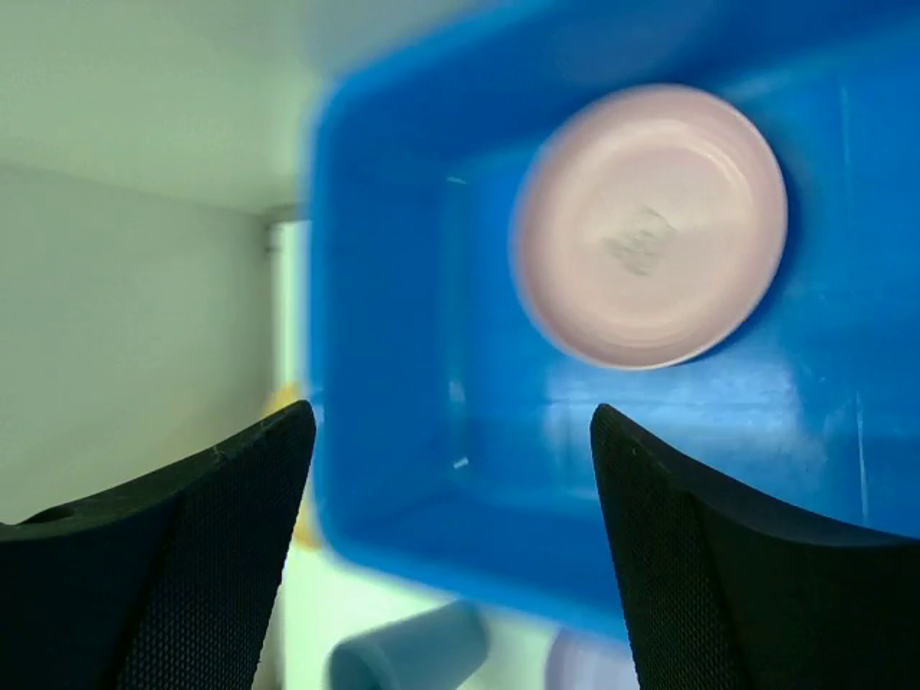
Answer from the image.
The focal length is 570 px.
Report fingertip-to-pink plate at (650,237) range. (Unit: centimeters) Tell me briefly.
Around 30 cm, I'd say.
